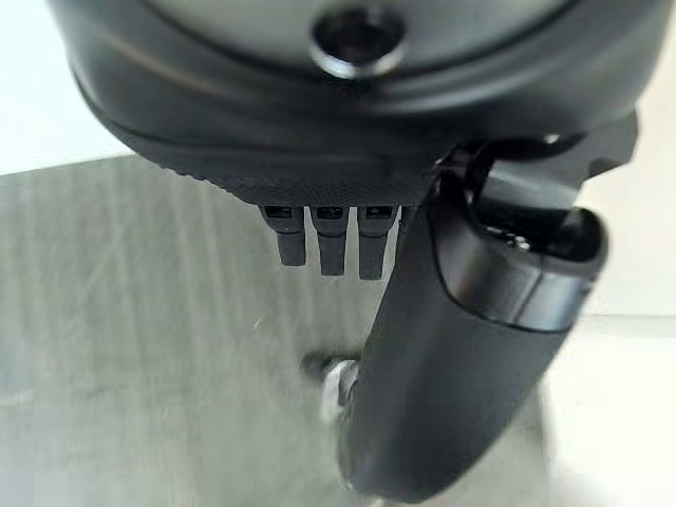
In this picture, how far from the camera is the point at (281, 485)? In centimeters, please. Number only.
57
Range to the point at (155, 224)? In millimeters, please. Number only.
575
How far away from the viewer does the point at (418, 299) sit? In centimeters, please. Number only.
6
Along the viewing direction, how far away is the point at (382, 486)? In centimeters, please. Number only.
8
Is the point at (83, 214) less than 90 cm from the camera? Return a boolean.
true
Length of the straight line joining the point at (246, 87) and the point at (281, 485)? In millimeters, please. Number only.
676
